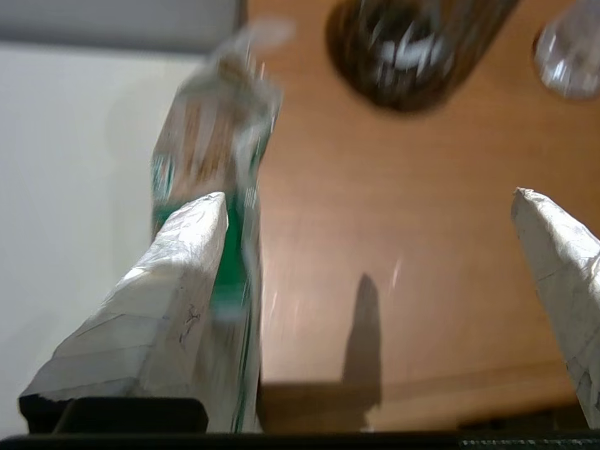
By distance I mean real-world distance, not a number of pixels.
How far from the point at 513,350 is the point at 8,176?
0.422 m

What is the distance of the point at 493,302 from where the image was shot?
0.827 ft

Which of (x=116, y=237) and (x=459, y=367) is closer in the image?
(x=459, y=367)

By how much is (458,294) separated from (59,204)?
1.105 ft

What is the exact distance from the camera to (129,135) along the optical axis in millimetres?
394

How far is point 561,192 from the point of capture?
0.925 ft

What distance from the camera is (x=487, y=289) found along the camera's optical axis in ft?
0.832

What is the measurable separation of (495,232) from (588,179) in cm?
10.1

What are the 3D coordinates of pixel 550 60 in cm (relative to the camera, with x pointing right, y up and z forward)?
(19.8, 13.0, 29.8)

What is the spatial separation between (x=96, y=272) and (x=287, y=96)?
227 mm

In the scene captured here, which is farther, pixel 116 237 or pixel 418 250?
pixel 116 237

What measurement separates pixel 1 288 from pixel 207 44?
29.3 centimetres

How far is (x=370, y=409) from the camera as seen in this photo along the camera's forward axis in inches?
8.81

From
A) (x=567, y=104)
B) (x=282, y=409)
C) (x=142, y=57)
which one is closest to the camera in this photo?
(x=282, y=409)

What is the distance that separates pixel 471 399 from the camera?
235 mm

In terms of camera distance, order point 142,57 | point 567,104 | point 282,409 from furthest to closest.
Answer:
point 142,57, point 567,104, point 282,409

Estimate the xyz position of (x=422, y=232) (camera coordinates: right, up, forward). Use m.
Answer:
(0.080, -0.005, 0.255)

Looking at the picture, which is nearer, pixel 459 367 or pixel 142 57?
pixel 459 367

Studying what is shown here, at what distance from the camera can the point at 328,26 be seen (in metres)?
0.286

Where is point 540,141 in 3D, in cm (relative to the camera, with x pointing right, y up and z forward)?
(18.5, 6.4, 29.0)

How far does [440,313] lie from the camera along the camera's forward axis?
24.4 cm

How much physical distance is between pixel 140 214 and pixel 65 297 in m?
0.090

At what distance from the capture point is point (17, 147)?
0.373 metres
